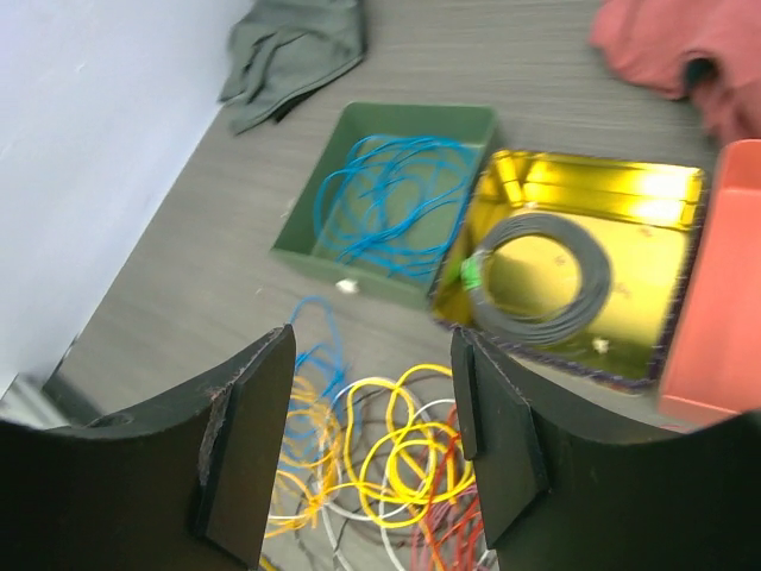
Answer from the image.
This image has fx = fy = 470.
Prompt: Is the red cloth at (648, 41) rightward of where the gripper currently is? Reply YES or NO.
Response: YES.

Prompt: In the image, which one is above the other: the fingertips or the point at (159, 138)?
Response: The point at (159, 138).

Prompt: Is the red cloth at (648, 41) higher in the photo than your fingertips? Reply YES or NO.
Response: YES.

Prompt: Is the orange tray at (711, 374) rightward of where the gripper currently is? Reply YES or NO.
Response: YES.

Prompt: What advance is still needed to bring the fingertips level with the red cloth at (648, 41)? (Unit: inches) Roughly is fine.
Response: About 14 inches.

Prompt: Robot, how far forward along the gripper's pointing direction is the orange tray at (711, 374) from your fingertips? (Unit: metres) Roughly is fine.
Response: About 0.08 metres.

